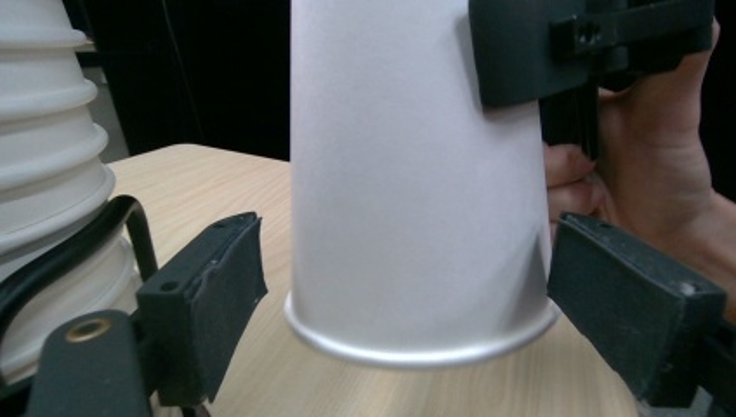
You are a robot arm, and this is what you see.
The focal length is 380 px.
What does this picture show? It shows a pale, upside-down cup between dark gripper jaws over a wooden-looking table, with a hand on the right and a white ridged stack on the left.
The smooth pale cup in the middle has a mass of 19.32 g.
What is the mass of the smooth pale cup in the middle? 19.32 g
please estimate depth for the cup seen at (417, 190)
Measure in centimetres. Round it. 9 centimetres.
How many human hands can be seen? There is one human hand in view.
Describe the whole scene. A smooth, pale upside-down cup is held above a light wood-grain table, between the two dark jaws of a gripper. A person's hand is behind a black device on the right, and a white ridged stack stands on the left. The background is mostly dark.
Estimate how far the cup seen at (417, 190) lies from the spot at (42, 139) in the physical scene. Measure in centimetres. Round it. 9 centimetres.
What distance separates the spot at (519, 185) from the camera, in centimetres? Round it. 9 centimetres.
